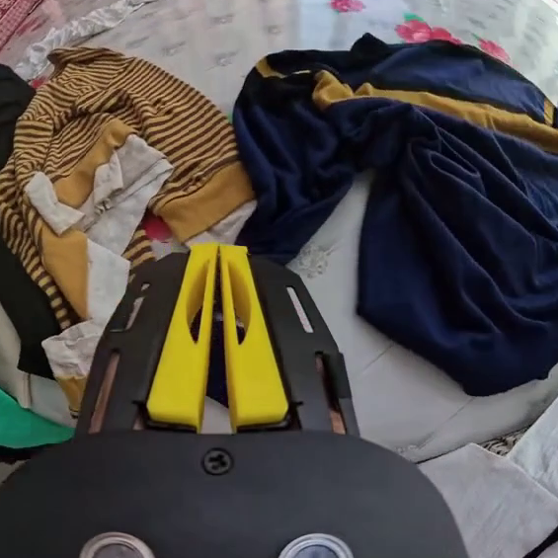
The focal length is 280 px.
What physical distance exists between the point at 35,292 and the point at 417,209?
444 millimetres

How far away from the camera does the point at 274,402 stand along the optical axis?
6.8 cm

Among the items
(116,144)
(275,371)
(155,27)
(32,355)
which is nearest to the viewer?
(275,371)

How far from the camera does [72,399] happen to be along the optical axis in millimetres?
218

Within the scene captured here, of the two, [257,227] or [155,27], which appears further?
[155,27]

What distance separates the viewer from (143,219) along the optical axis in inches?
12.09

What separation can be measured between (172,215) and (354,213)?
20.2 centimetres

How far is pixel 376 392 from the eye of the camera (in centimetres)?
26.3

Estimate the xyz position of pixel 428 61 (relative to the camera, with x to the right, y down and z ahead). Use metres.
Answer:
(0.256, -0.323, 0.324)

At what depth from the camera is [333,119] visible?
0.897 ft

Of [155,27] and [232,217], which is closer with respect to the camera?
[232,217]

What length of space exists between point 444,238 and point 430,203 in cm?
4.1

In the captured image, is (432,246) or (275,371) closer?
(275,371)

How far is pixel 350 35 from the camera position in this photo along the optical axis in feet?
1.177

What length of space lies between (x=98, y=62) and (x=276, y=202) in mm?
546

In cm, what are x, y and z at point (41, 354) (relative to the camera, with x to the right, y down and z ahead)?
(-27.0, 9.9, 24.2)

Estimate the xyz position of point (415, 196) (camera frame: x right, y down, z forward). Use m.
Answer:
(0.149, -0.083, 0.275)

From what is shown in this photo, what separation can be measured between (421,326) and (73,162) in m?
0.500

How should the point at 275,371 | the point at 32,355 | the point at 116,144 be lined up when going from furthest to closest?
the point at 116,144, the point at 32,355, the point at 275,371

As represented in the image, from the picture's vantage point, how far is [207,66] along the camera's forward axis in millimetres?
359

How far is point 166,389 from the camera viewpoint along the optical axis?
6.5 cm

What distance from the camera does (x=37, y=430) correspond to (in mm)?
306

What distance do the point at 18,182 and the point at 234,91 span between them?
332 millimetres
